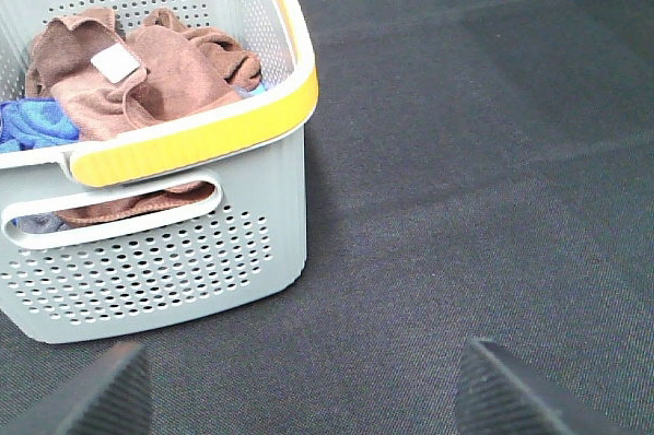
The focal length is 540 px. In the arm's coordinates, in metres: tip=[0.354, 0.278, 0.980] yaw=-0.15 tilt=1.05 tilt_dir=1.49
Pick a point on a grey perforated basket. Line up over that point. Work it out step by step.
Grey perforated basket: pixel (173, 273)
Where the gripper would land: below the picture
Error right in the picture ≈ -0.104 m
Error up in the picture ≈ 0.162 m
Picture right, in the arm's axes = (cos(yaw), sin(yaw)) = (cos(-0.15), sin(-0.15)) = (0.989, -0.149)
Picture up, in the arm's axes = (-sin(yaw), cos(yaw)) = (0.149, 0.989)
Move = error right · picture right + error up · picture up = -0.104 · (0.989, -0.149) + 0.162 · (0.149, 0.989) = (-0.079, 0.176) m
Target = tip + move = (0.354, 0.278) + (-0.079, 0.176) = (0.275, 0.454) m
Length of the move = √((-0.079)² + 0.176²) = 0.193 m
Lined up before moving (within 0.02 m)? 0.193 ≥ 0.02, so no
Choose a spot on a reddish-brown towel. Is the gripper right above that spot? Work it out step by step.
Reddish-brown towel: pixel (139, 70)
Where the gripper would land: below the picture
Error right in the picture ≈ -0.160 m
Error up in the picture ≈ 0.370 m
Picture right, in the arm's axes = (cos(yaw), sin(yaw)) = (cos(-0.15), sin(-0.15)) = (0.989, -0.149)
Picture up, in the arm's axes = (-sin(yaw), cos(yaw)) = (0.149, 0.989)
Move = error right · picture right + error up · picture up = -0.160 · (0.989, -0.149) + 0.370 · (0.149, 0.989) = (-0.103, 0.390) m
Target = tip + move = (0.354, 0.278) + (-0.103, 0.390) = (0.251, 0.668) m
Length of the move = √((-0.103)² + 0.390²) = 0.403 m
Lined up (within 0.02 m)? 0.403 ≥ 0.02, so no
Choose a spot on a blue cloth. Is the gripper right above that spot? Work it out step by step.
Blue cloth: pixel (24, 122)
Where the gripper would land: below the picture
Error right in the picture ≈ -0.256 m
Error up in the picture ≈ 0.321 m
Picture right, in the arm's axes = (cos(yaw), sin(yaw)) = (cos(-0.15), sin(-0.15)) = (0.989, -0.149)
Picture up, in the arm's axes = (-sin(yaw), cos(yaw)) = (0.149, 0.989)
Move = error right · picture right + error up · picture up = -0.256 · (0.989, -0.149) + 0.321 · (0.149, 0.989) = (-0.205, 0.356) m
Target = tip + move = (0.354, 0.278) + (-0.205, 0.356) = (0.149, 0.634) m
Length of the move = √((-0.205)² + 0.356²) = 0.411 m
Lined up (within 0.02 m)? 0.411 ≥ 0.02, so no
